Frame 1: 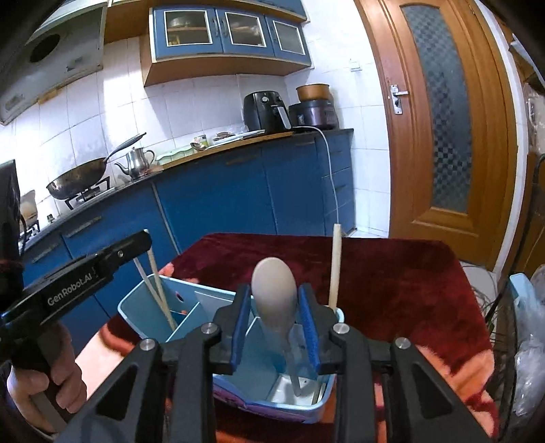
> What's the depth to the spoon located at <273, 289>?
0.107 m
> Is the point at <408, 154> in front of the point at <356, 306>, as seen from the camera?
No
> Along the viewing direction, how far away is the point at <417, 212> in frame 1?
1.058 m
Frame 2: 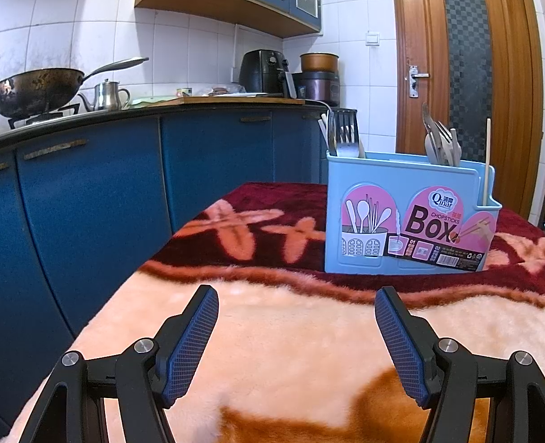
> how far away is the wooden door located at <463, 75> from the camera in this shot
1.029 m
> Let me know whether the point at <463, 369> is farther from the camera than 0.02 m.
Yes
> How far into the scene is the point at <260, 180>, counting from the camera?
1.002 m
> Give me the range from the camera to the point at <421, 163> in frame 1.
0.907 m
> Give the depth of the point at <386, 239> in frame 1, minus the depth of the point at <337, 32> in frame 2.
-1.032 m
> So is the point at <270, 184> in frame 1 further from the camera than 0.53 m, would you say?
Yes
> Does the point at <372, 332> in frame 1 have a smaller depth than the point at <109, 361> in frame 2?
No
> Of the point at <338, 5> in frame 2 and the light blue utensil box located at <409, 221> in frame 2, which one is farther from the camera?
The point at <338, 5> in frame 2
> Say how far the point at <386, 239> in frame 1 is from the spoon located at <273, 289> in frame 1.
0.333 m
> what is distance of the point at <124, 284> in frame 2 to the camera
0.250 m
